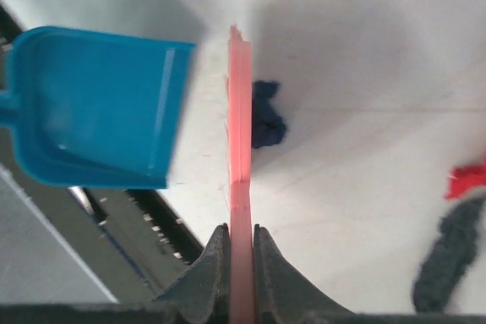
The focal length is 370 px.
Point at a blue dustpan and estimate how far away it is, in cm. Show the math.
Position in the image: (88, 107)
Edge pixels: (26, 171), (45, 27)
Size in pixels = sqrt((45 - 26)**2 + (171 - 27)**2) = 145 px
Real size ~ 9.9 cm
Depth = focal length * real size / size in pixels = 370 * 9.9 / 145 = 25.3 cm
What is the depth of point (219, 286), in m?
0.087
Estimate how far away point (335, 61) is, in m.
0.236
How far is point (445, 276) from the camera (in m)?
0.260
